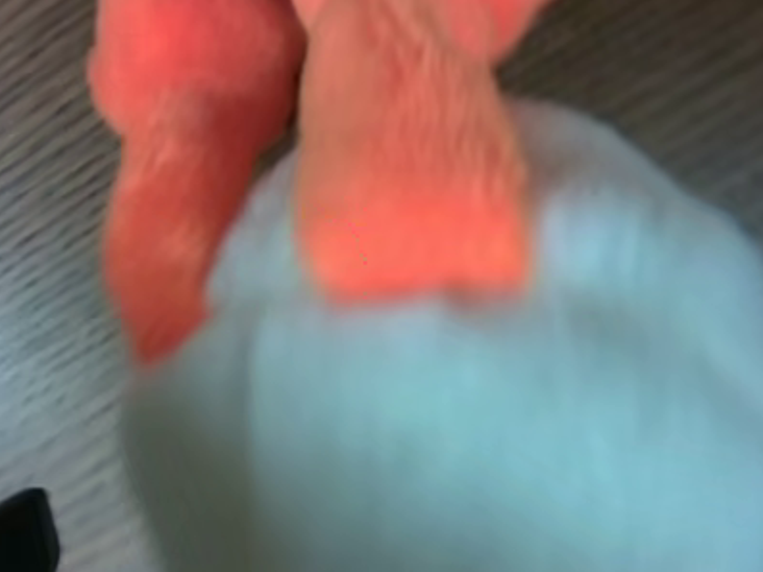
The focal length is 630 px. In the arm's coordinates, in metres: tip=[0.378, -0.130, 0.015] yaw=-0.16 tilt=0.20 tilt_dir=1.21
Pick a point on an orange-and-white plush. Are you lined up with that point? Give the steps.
Orange-and-white plush: pixel (441, 465)
Spot straight below the gripper: (356, 445)
Gap right in the picture ~ 0.007 m
Gap up in the picture ~ 0.024 m, ignoring height (the point only appears below the landing spot because of the viewpoint)
Picture right, in the arm's axes = (cos(yaw), sin(yaw)) = (cos(-0.16), sin(-0.16)) = (0.987, -0.159)
Picture up, in the arm's axes = (-sin(yaw), cos(yaw)) = (0.159, 0.987)
Move = gap right * picture right + gap up * picture up = 0.007 * (0.987, -0.159) + 0.024 * (0.159, 0.987) = (0.011, 0.023) m
Target = tip + move = (0.378, -0.130) + (0.011, 0.023) = (0.389, -0.107) m
Length of the move = sqrt(0.011**2 + 0.023**2) = 0.025 m
Lined up (within 0.02 m)? 0.025 >= 0.02, so no
